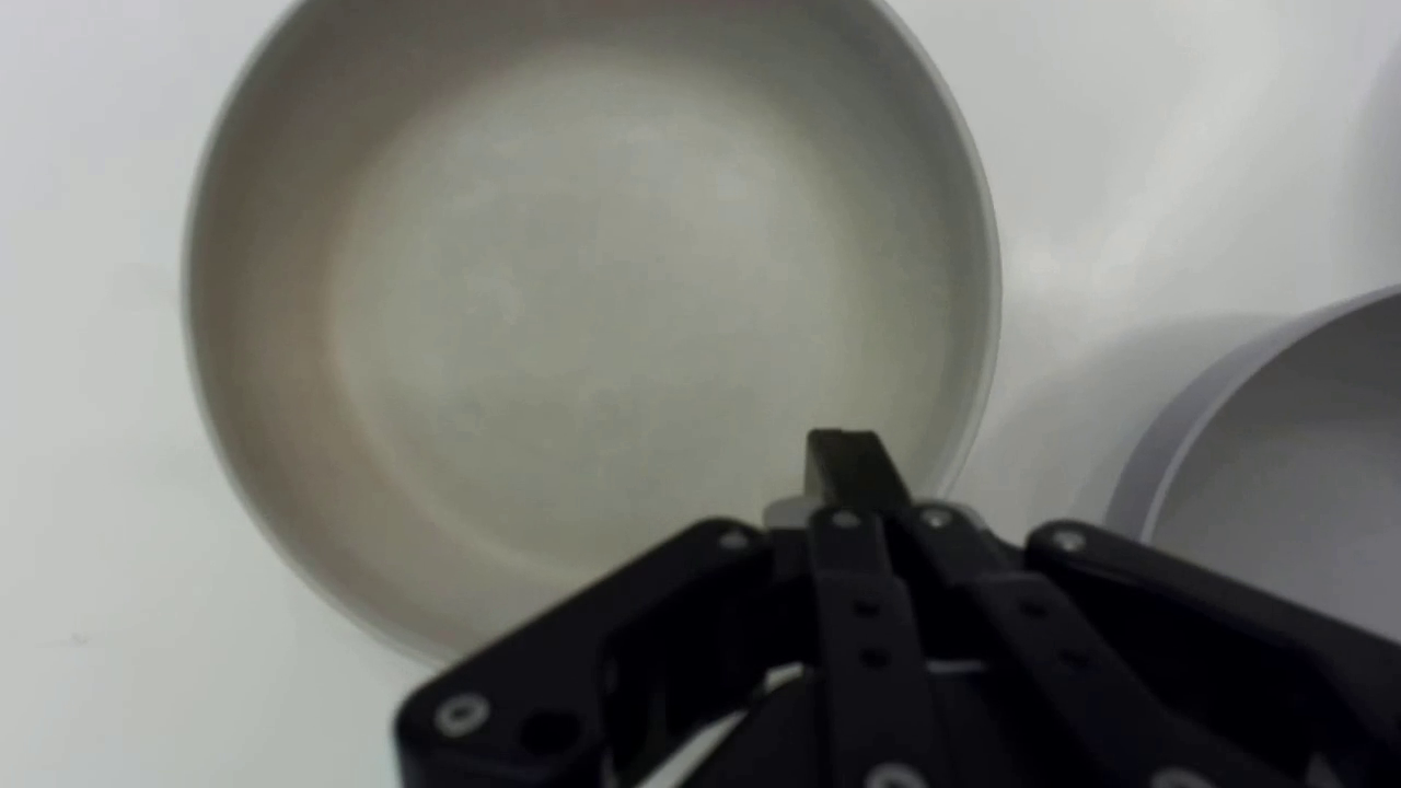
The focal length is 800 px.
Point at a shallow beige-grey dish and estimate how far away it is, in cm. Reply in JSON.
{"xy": [595, 233], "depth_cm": 25.9}
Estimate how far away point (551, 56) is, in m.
0.246
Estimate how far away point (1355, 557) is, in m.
0.258
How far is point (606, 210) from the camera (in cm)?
25.8
